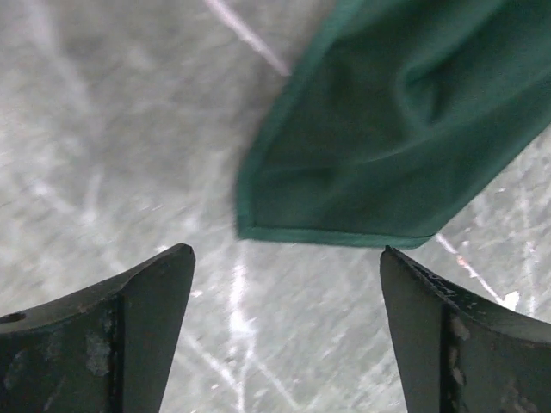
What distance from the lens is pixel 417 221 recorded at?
0.647ft

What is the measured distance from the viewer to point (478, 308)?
3.23 inches

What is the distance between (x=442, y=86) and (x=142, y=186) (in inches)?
5.70

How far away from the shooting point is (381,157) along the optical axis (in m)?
0.178

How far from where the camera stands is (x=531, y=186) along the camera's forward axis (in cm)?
20.3

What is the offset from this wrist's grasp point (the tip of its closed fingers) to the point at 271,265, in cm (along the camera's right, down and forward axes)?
(-0.6, 1.3, 4.8)

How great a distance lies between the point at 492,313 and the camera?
0.258 ft

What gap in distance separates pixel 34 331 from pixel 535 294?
10.93 inches

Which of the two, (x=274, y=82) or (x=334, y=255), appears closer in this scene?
(x=274, y=82)

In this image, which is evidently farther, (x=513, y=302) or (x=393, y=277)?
(x=513, y=302)

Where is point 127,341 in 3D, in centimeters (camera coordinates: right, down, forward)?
(-3.7, 3.4, 9.7)

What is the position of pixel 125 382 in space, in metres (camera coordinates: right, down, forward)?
(-0.038, 0.044, 0.096)

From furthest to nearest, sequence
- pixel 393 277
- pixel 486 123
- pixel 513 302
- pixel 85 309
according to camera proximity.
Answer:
pixel 513 302, pixel 486 123, pixel 393 277, pixel 85 309

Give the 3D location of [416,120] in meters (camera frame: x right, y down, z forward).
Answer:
(0.066, -0.040, 0.169)

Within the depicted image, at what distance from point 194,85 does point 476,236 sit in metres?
0.174

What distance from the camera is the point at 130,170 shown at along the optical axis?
16.8cm

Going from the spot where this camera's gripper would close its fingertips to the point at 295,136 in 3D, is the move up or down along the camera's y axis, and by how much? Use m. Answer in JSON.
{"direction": "up", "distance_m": 0.051}

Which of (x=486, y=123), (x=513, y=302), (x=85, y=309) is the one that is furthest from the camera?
(x=513, y=302)

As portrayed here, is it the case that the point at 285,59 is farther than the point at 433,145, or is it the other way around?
the point at 433,145

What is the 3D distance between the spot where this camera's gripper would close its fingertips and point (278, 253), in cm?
4.6

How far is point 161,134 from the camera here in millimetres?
164

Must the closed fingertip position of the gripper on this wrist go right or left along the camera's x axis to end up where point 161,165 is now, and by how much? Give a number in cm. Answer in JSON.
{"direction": "left", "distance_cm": 5.5}

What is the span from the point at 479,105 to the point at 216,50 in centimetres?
12.5

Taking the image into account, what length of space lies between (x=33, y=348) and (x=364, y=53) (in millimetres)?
154

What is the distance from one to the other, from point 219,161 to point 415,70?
97 mm

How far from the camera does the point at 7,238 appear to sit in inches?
6.75

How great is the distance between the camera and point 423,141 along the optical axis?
176 millimetres
